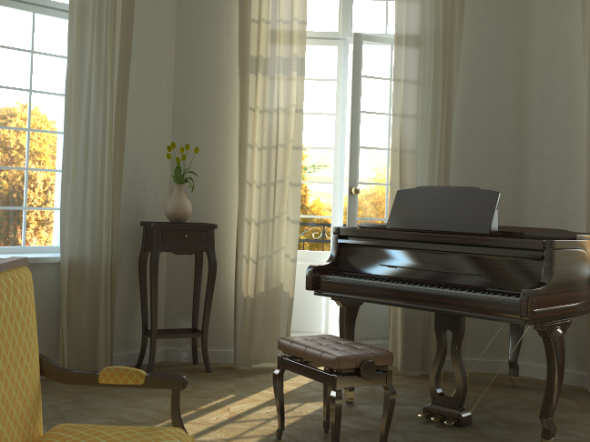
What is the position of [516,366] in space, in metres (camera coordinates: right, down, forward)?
(1.62, 1.07, 6.06)

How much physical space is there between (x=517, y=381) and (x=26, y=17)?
4489 millimetres

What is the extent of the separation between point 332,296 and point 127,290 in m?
1.91

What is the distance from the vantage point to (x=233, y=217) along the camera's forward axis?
6.48 m

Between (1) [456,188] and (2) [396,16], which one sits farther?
(2) [396,16]

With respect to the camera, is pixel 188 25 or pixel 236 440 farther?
pixel 188 25

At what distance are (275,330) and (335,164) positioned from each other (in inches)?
58.3

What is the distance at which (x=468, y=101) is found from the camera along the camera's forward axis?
6533 millimetres

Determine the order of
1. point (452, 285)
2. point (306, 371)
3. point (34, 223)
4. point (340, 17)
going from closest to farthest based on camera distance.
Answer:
point (306, 371)
point (452, 285)
point (34, 223)
point (340, 17)

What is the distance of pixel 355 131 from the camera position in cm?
650

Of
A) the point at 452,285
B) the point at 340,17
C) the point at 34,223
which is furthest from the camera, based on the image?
the point at 340,17

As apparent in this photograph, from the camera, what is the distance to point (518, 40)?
21.4ft

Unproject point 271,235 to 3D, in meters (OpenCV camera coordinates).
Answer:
(-0.18, 0.11, 6.33)

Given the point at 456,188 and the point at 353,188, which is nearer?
the point at 456,188

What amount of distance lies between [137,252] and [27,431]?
381 centimetres

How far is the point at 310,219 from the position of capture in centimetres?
682

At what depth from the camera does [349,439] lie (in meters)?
4.57

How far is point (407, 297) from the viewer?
4.67m

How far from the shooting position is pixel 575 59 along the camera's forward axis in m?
6.24

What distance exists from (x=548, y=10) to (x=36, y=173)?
416cm

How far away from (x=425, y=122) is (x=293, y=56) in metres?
1.16

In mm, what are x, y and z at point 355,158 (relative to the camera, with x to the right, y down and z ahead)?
(486, -503, 6505)

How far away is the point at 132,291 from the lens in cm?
623
